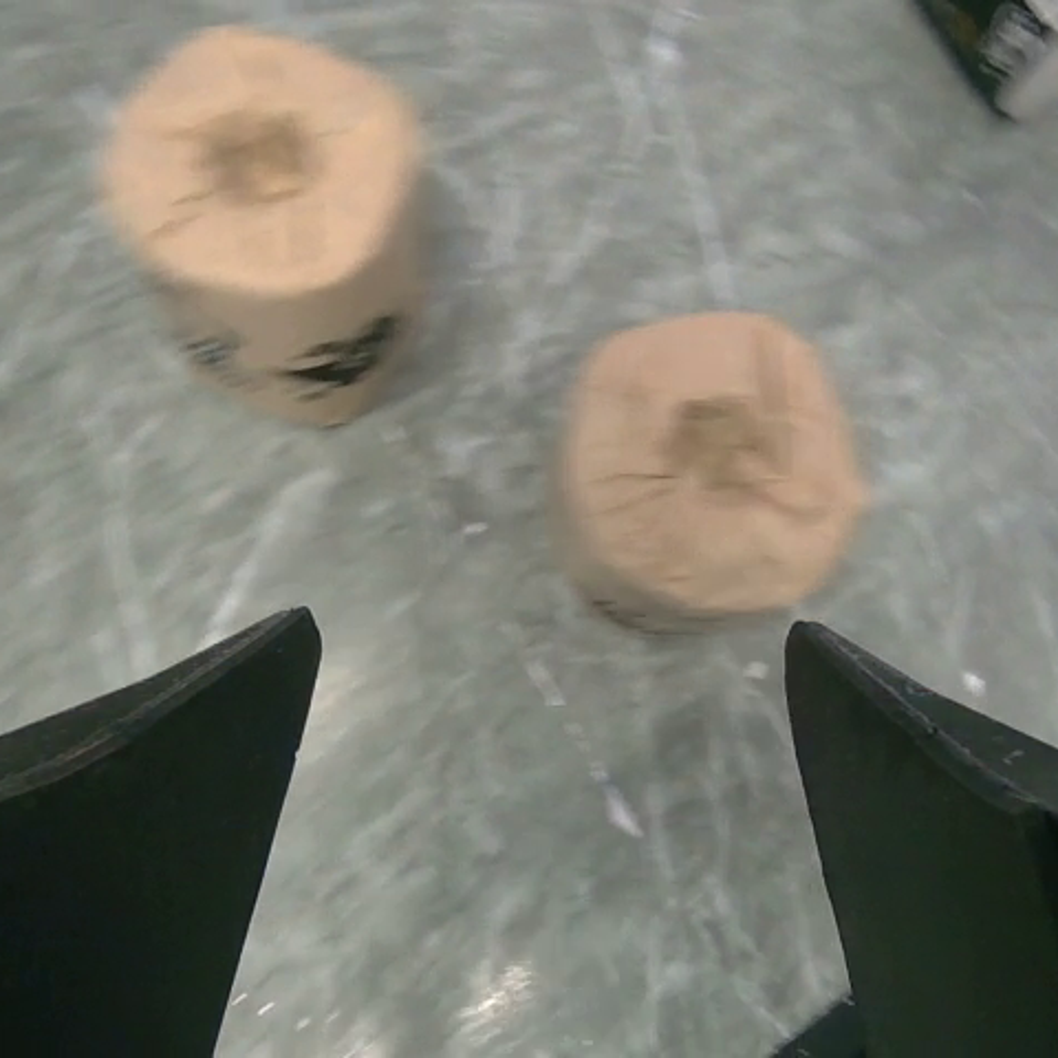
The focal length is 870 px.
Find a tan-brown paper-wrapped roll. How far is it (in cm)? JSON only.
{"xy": [263, 164], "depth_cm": 29.6}
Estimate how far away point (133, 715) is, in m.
0.10
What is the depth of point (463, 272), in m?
0.41
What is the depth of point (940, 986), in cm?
8.6
